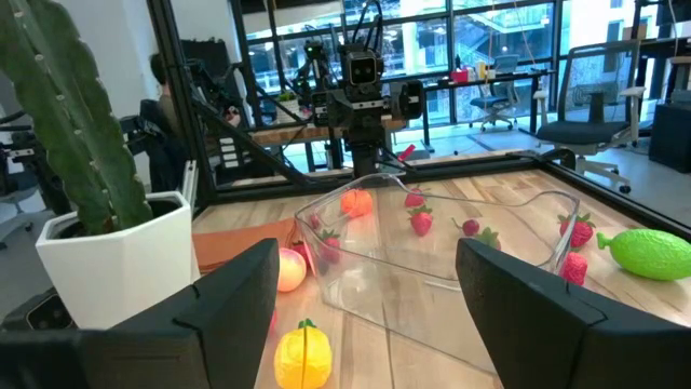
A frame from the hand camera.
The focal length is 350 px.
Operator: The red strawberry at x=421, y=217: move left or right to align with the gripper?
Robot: Left
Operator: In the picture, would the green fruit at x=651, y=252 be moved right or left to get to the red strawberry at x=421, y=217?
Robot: Left
